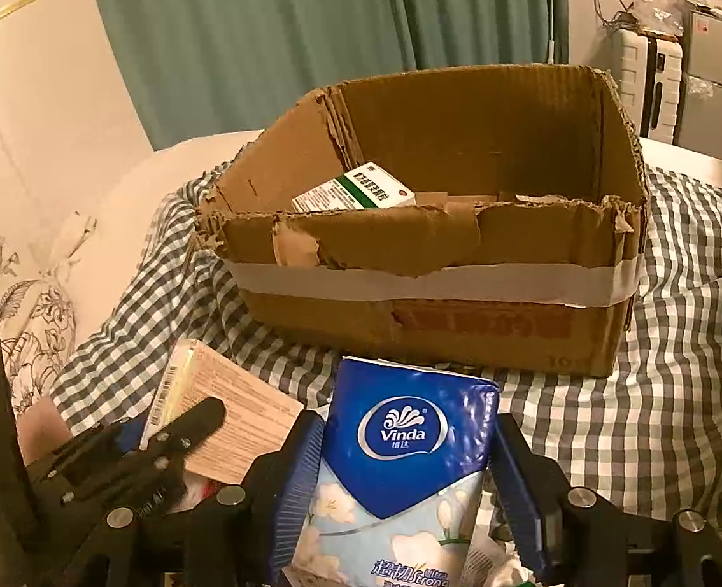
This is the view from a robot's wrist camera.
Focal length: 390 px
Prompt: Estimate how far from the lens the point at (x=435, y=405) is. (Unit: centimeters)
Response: I'd say 10.6 cm.

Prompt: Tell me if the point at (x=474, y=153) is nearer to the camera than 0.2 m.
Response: no

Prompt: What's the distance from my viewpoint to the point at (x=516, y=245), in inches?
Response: About 6.4 in from the camera.

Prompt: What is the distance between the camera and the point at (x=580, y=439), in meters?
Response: The camera is 0.209 m from the point at (x=580, y=439).

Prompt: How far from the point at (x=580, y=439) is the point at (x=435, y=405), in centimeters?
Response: 16.8 cm

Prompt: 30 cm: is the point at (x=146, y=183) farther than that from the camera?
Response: yes

